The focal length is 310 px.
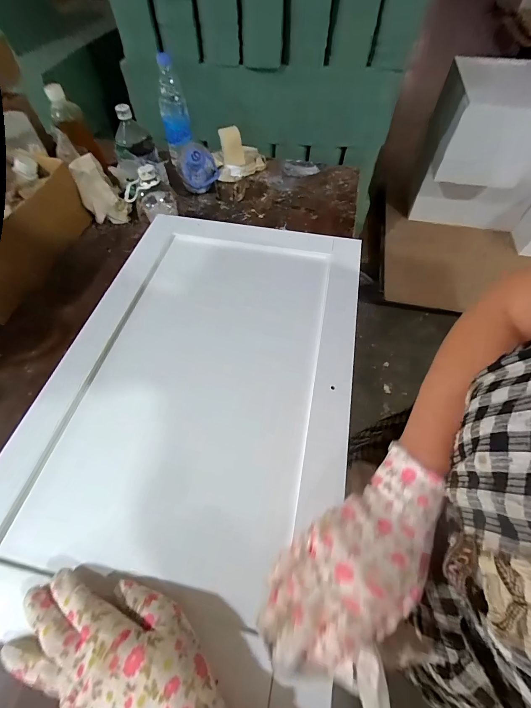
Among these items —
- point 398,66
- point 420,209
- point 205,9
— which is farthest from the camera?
point 420,209

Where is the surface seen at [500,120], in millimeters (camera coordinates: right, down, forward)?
(844, -839, 1098)

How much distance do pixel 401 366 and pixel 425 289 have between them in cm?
34.7

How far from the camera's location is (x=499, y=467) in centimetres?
19.1

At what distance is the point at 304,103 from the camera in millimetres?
1044

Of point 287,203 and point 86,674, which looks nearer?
point 86,674

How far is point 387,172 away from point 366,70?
537 millimetres

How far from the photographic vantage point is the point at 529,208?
4.706ft

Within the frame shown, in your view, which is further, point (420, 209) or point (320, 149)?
point (420, 209)

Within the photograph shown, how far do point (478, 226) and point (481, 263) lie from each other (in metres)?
0.511

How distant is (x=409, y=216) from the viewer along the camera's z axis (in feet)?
5.431

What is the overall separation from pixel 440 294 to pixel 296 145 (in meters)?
0.851

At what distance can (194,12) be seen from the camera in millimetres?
888

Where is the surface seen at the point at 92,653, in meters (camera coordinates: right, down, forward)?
(-0.119, 0.206, 0.211)

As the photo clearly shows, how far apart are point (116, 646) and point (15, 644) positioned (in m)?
0.095

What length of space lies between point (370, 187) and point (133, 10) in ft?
3.480

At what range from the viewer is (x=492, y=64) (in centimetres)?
120.0

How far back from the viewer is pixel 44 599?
0.242 meters

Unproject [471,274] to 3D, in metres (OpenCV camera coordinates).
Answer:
(0.838, -0.323, 1.246)

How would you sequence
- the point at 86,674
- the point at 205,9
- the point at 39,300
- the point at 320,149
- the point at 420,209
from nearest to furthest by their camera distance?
the point at 86,674, the point at 39,300, the point at 205,9, the point at 320,149, the point at 420,209

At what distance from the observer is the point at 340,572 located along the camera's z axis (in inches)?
8.94

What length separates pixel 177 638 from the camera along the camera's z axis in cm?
21.9

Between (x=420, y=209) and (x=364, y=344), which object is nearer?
(x=364, y=344)
